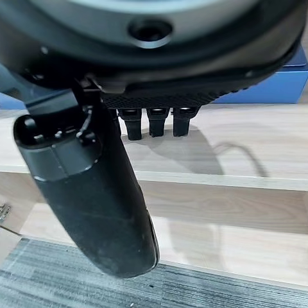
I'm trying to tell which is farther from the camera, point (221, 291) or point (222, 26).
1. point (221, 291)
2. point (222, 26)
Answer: 1
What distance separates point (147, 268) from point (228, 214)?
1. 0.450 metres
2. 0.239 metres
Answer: 1
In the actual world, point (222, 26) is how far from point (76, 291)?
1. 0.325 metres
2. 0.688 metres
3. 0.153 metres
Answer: 2
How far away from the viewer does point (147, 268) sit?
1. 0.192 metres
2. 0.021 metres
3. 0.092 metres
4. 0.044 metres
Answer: 3
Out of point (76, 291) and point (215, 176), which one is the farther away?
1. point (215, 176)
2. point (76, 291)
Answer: 2
